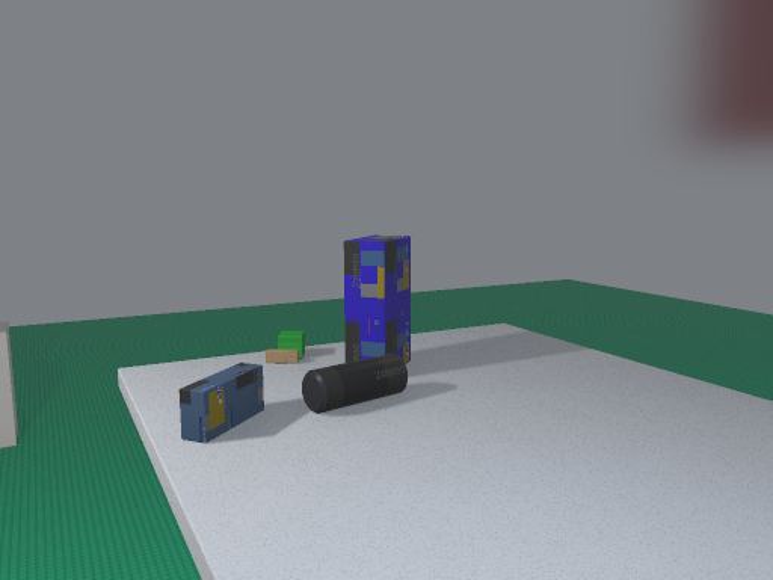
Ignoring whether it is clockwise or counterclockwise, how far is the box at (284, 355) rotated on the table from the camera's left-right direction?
7°
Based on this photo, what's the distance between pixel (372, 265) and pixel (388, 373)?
16 cm
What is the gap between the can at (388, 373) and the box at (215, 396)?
5 cm
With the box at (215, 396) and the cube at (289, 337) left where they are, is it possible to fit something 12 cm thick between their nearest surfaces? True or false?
true
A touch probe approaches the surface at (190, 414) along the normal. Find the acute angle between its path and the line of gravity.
90°
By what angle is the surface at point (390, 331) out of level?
90°
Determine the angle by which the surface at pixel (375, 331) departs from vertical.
0°
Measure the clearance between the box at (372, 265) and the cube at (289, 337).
10 cm
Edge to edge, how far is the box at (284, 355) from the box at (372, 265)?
10 cm
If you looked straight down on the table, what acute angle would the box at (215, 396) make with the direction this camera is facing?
21°
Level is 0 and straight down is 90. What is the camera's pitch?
9°
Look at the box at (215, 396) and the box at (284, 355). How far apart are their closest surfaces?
21 cm
